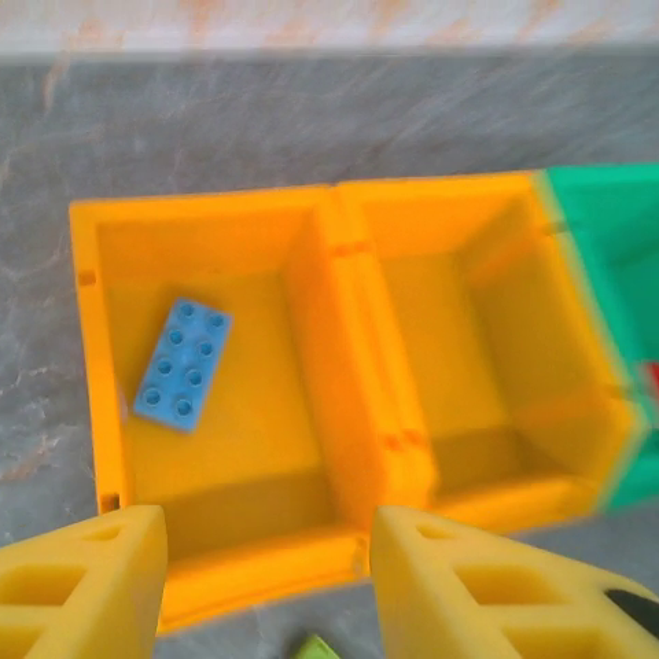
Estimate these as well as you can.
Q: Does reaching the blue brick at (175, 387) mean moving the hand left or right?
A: left
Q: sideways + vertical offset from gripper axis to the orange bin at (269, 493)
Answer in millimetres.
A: right by 1 mm; down by 126 mm
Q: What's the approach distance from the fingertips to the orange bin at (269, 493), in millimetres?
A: 147 mm
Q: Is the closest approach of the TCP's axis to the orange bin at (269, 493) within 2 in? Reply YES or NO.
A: NO
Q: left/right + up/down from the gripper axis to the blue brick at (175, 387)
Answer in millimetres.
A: left by 46 mm; down by 70 mm
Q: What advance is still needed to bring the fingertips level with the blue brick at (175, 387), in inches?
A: 6.2 in
